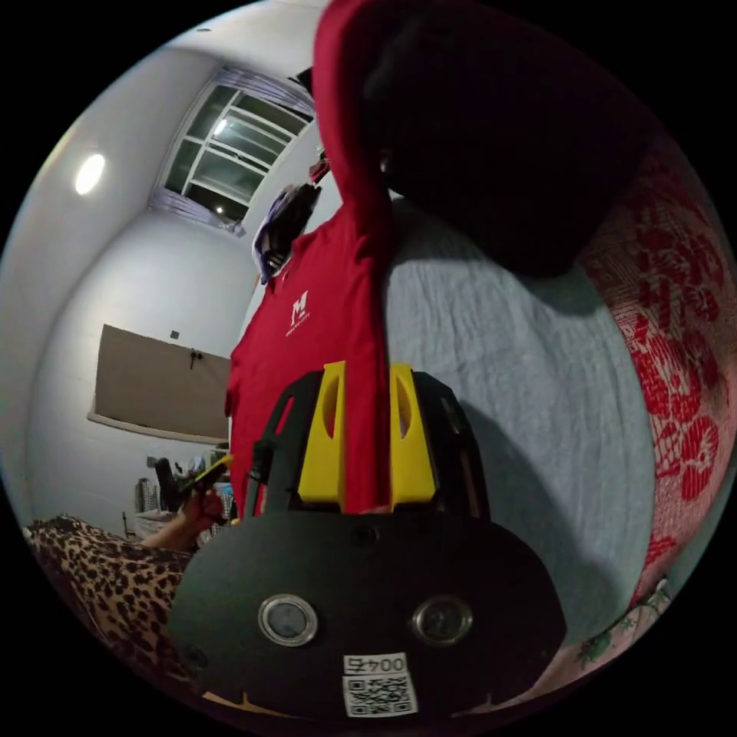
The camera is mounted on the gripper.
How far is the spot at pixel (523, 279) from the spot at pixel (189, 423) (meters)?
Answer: 2.63 metres
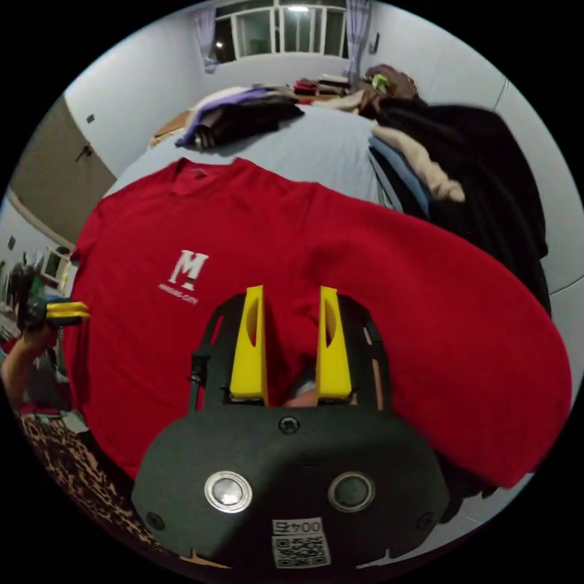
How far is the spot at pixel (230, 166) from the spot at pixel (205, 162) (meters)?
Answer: 0.13 metres
